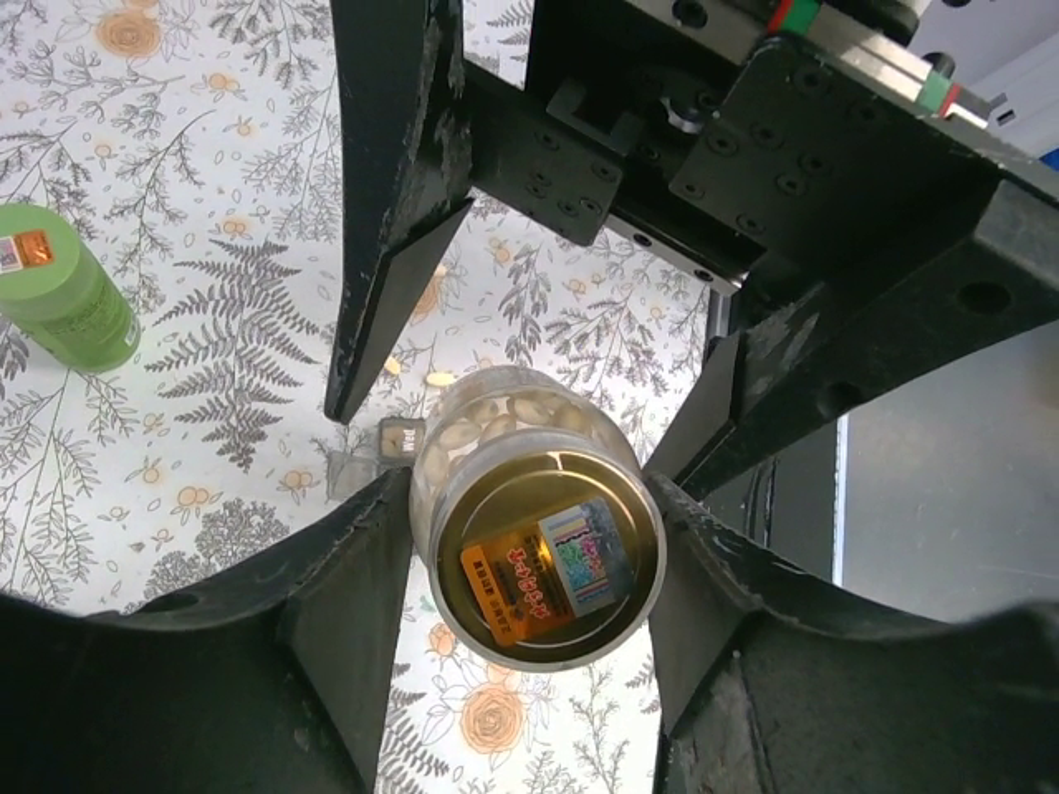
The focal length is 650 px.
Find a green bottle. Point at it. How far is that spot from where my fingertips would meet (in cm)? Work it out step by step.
Where the fingertips would meet: at (523, 486), depth ≈ 14.9 cm
Green bottle: at (60, 296), depth ≈ 30.2 cm
Forward = object depth - fingertip depth = 30.2 - 14.9 = 15.3 cm
Right of the fingertips ≈ -22.1 cm
Down from the fingertips ≈ -6.9 cm
Distance = √(forward² + right² + down²) = √(15.3² + (-22.1)² + (-6.9)²) = 27.8 cm
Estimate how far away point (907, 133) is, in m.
0.10
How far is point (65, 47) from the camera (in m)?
0.43
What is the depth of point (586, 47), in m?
0.14
